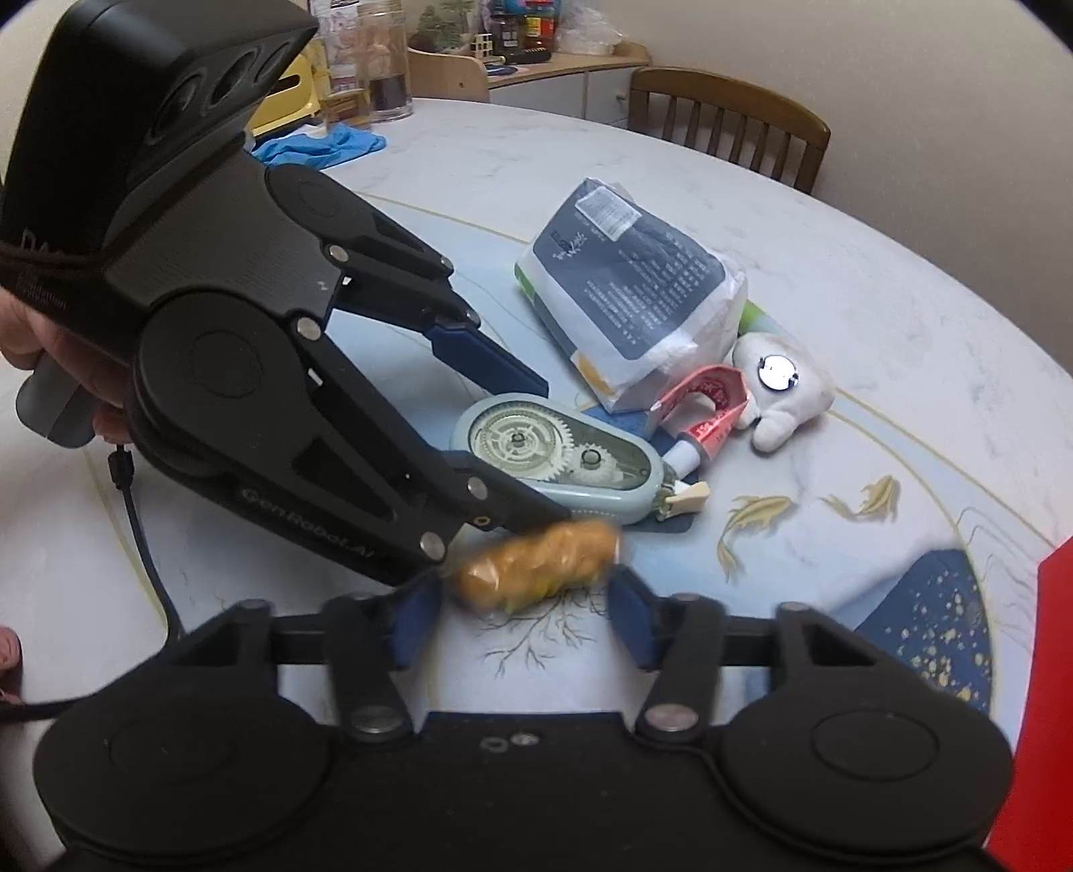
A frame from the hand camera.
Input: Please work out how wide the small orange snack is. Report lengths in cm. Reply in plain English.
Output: 2.0 cm wide.
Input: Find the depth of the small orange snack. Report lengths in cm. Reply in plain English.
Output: The small orange snack sits about 15.0 cm away.
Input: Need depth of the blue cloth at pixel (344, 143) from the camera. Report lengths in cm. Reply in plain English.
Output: 45.1 cm from the camera.
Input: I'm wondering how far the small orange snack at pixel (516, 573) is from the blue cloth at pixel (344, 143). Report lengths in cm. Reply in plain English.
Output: Straight line: 53.0 cm.
